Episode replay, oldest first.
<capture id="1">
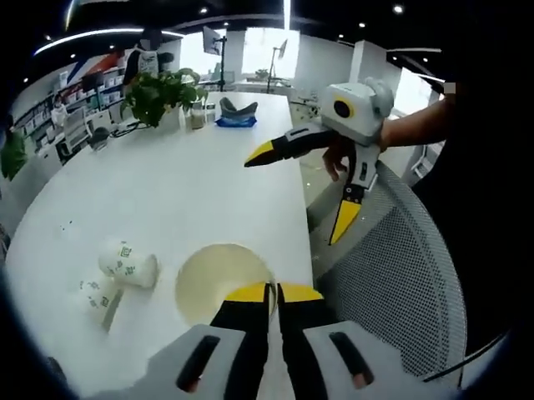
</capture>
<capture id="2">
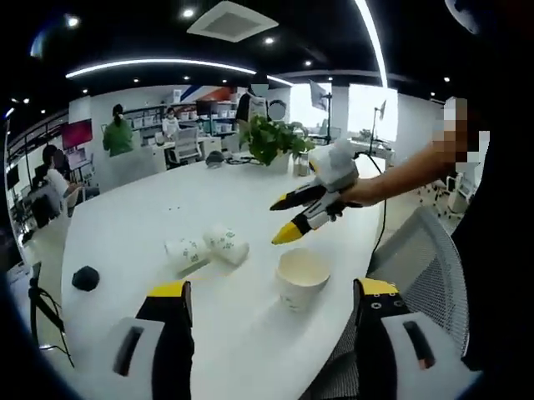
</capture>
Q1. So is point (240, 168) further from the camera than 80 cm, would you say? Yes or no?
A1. Yes

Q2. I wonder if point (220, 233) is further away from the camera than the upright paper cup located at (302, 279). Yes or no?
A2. Yes

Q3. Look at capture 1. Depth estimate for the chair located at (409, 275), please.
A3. ~15.7 cm

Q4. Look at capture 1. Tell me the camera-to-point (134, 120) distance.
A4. ~80.7 cm

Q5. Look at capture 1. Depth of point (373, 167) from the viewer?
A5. ~17.7 cm

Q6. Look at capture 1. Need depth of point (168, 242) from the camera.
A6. ~26.3 cm

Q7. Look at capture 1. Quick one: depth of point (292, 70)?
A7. ~426.5 cm

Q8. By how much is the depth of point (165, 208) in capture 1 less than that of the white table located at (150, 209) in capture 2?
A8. 23.0 cm

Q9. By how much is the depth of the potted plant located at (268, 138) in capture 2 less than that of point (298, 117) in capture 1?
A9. 295.6 cm

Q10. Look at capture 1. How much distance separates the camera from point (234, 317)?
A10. ~6.7 cm

